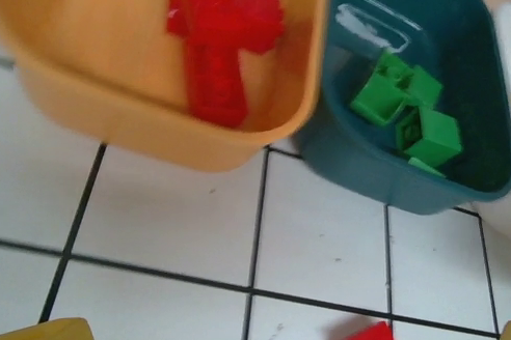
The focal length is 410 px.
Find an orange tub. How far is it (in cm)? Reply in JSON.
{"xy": [76, 7], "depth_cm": 25.8}
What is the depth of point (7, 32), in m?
0.170
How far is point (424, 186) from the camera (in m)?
0.259
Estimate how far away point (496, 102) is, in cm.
32.8
